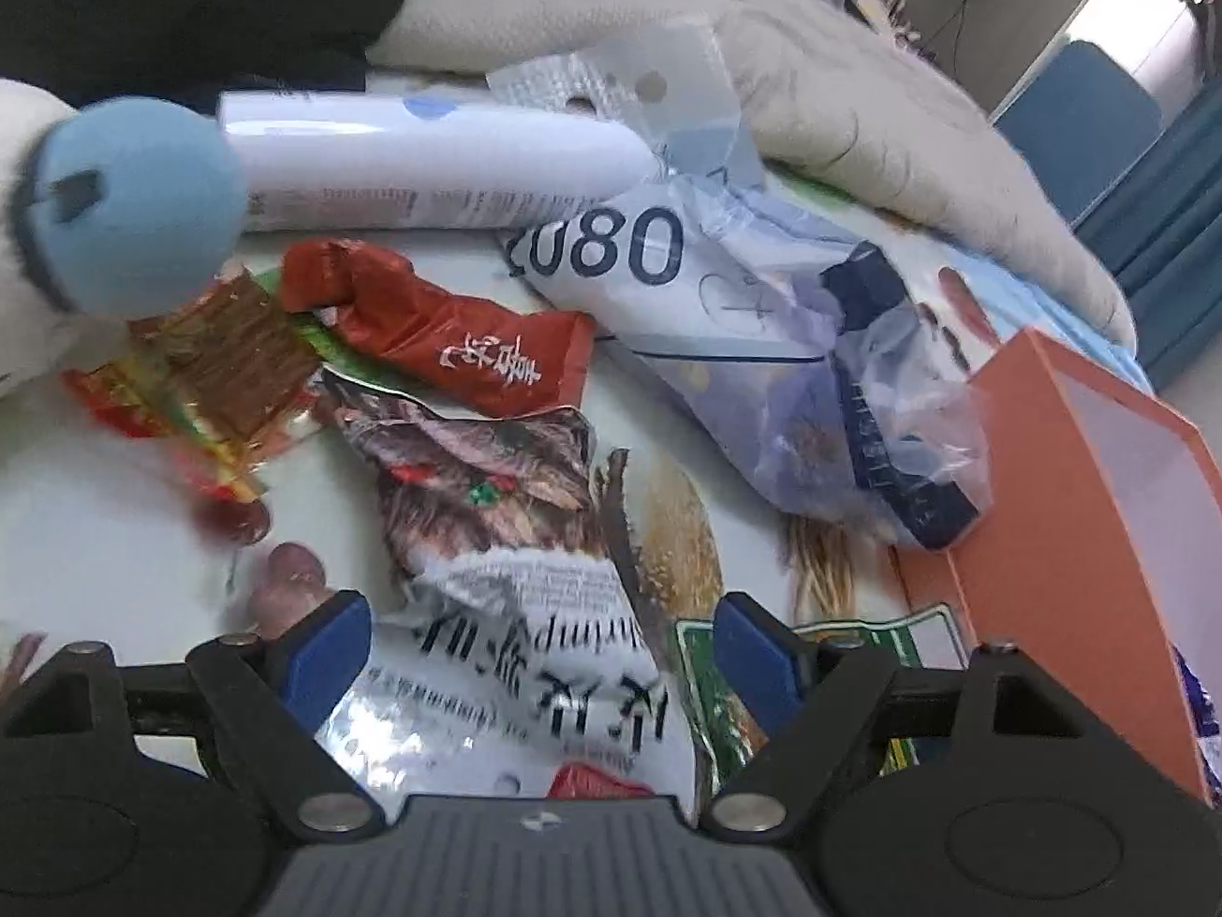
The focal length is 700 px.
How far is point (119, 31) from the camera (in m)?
0.241
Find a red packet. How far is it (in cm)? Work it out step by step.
Pixel: (500, 362)
Edges: (281, 280), (584, 380)
Span in the image = √((584 − 281)² + (380 − 280)²) = 319 px
Physical span ≈ 12.6 cm
Depth = focal length × physical span / span in the image = 700 × 12.6 / 319 = 27.6 cm
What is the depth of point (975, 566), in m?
0.266
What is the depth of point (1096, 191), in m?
1.164
